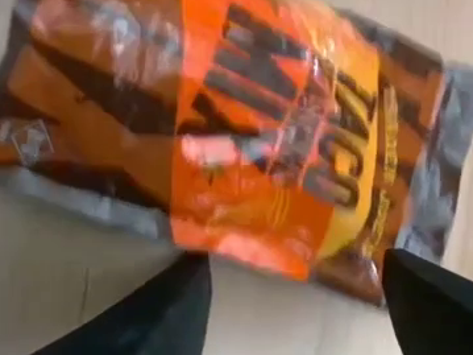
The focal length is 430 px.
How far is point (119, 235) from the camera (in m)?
0.10
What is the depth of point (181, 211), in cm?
8.8
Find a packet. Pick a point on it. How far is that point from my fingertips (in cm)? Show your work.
Where the fingertips would meet: at (291, 274), depth ≈ 10.9 cm
Packet: at (211, 111), depth ≈ 8.6 cm
Forward = object depth − fingertip depth = 8.6 − 10.9 = -2.3 cm
Right of the fingertips ≈ -1.8 cm
Down from the fingertips ≈ -3.6 cm
Straight-line distance = √(forward² + right² + down²) = √((-2.3)² + (-1.8)² + (-3.6)²) = 4.6 cm
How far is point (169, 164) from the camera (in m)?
0.09
